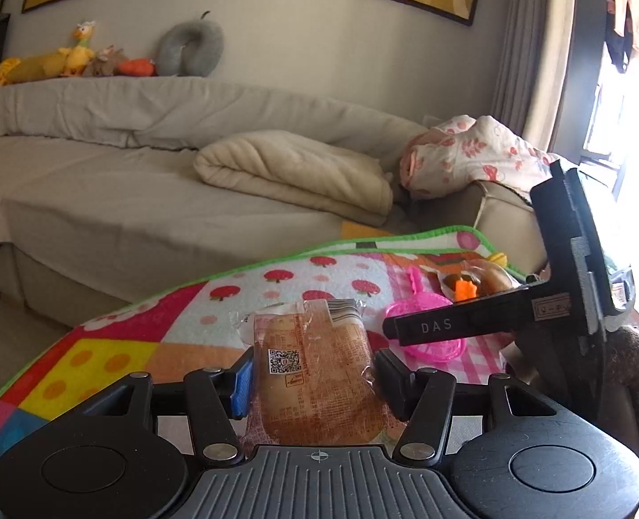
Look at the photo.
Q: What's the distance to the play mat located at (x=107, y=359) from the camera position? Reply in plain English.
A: Around 21.7cm.
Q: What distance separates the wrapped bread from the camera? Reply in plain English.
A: It's about 12.4cm away.
